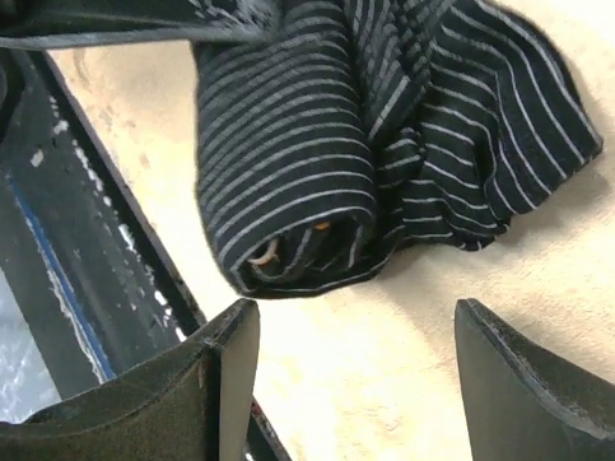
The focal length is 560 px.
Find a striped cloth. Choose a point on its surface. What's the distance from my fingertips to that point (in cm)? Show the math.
Where the fingertips would meet: at (357, 310), depth: about 15.0 cm
Striped cloth: at (395, 129), depth: about 15.0 cm
Ahead = object depth - fingertip depth = 15.0 - 15.0 = 0.0 cm
Right of the fingertips: about 1.0 cm
Down from the fingertips: about -4.9 cm
Straight-line distance = sqrt(ahead^2 + right^2 + down^2) = sqrt(0.0^2 + 1.0^2 + (-4.9)^2) = 5.0 cm
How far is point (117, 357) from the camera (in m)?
0.271
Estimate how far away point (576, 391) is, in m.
0.084
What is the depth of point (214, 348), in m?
0.105
